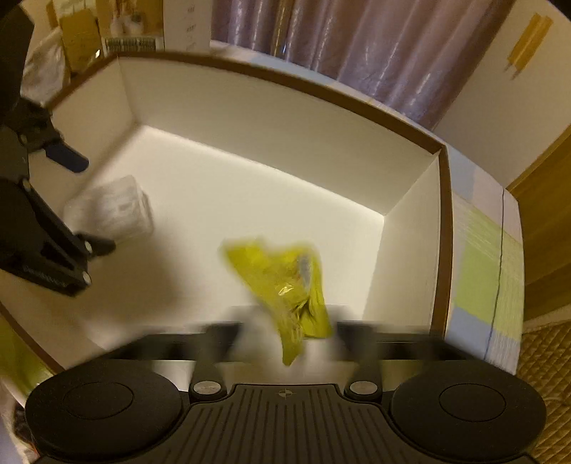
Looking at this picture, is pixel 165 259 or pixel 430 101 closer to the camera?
pixel 165 259

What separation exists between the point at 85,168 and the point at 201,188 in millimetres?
123

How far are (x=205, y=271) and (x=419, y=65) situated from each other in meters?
1.265

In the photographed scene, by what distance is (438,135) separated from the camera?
96.4 cm

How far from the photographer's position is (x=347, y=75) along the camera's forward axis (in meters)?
1.134

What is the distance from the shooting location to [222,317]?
0.210m

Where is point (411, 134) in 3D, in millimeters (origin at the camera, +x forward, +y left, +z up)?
(185, -102, 91)

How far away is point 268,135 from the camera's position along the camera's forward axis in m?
0.243

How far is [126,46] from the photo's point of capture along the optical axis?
25.4 cm

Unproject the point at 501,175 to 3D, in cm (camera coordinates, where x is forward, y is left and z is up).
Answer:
(41.4, -46.0, 15.3)

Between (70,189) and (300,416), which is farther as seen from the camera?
(70,189)

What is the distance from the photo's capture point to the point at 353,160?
0.764ft

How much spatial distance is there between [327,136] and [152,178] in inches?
7.25

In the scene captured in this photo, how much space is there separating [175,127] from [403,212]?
0.871 ft

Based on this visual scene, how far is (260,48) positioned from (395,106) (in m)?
0.757

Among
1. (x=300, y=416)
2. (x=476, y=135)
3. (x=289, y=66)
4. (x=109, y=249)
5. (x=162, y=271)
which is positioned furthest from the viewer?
(x=476, y=135)

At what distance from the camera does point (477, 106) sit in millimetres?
627

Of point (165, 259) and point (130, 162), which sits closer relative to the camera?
point (165, 259)

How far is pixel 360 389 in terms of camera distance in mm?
56

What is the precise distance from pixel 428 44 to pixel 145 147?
1200 millimetres

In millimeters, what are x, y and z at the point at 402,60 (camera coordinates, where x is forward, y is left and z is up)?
(913, -538, 852)

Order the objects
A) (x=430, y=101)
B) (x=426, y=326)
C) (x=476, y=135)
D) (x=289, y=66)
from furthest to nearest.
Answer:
(x=430, y=101) → (x=476, y=135) → (x=289, y=66) → (x=426, y=326)

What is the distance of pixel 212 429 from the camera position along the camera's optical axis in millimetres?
43
